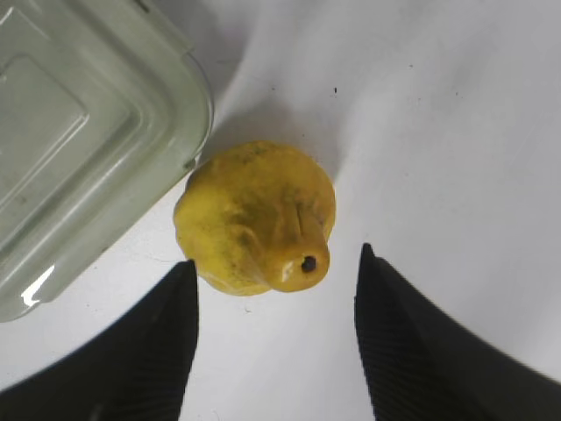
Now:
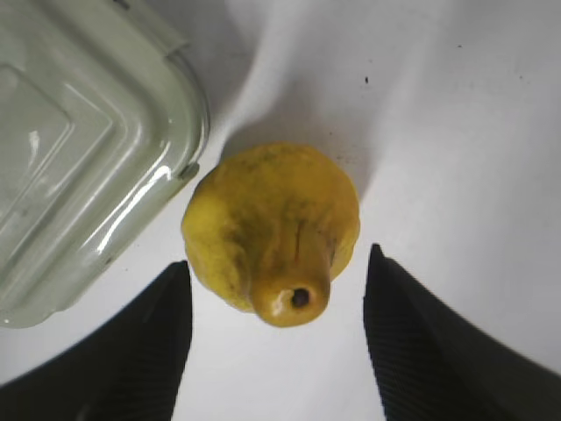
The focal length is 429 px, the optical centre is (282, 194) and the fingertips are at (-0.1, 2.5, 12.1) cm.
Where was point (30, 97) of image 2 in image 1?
[47, 87]
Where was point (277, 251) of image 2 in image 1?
[285, 227]
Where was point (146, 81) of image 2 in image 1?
[165, 77]
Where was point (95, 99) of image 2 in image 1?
[115, 92]
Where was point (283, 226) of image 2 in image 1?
[284, 208]
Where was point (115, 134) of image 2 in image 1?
[130, 124]
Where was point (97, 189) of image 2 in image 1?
[104, 175]
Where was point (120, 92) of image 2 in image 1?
[139, 86]
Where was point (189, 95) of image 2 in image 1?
[202, 91]
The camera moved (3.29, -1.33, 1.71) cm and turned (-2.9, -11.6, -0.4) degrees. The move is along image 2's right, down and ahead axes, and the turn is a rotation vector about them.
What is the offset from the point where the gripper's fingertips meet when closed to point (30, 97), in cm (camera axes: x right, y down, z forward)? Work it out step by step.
Same point in image 1: (47, 87)
Lens distortion: small
With the camera's turn undone = (47, 87) rotated by (2.9, 11.6, 0.4) degrees = (148, 72)
Parallax in x = 148 - 30 = 118 px
Pixels from centre = 148 - 282 = -134 px
Depth = (focal length * move right - pixels from centre * move ahead) / parallax = (429 * 3.29 - (-134) * 1.71) / 118 = (1411.41 - (-229.14)) / 118 = 1640.55 / 118 = 13.9 cm
Right of the camera = (x - centre x) * depth / focal length = (30 - 282) * 13.9 / 429 = -8.2 cm
Down from the camera = (y - centre y) * depth / focal length = (97 - 194) * 13.9 / 429 = -3.1 cm
From the fingertips = (right, down, depth) - fingertips = (-8.2, -3.1, 13.9) - (-0.1, 2.5, 12.1) = (-8.1, -5.6, 1.8) cm
Would closing now pinch that exact spot? no
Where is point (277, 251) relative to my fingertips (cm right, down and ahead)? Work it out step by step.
Same point in image 1: (285, 227)
Lens distortion: small
With the camera's turn undone = (285, 227) rotated by (2.9, 11.6, 0.4) degrees = (373, 206)
Parallax in x = 373 - 277 = 96 px
Pixels from centre = 373 - 282 = 91 px
Depth = (focal length * move right - pixels from centre * move ahead) / parallax = (429 * 3.29 - 91 * 1.71) / 96 = (1411.41 - 155.61) / 96 = 1255.8 / 96 = 13.1 cm
Right of the camera = (x - centre x) * depth / focal length = (277 - 282) * 13.1 / 429 = -0.2 cm
Down from the camera = (y - centre y) * depth / focal length = (251 - 194) * 13.1 / 429 = 1.7 cm
From the fingertips = (right, down, depth) - fingertips = (-0.2, 1.7, 13.1) - (-0.1, 2.5, 12.1) = (-0.1, -0.8, 1.0) cm
Would closing now pinch that exact spot? maybe
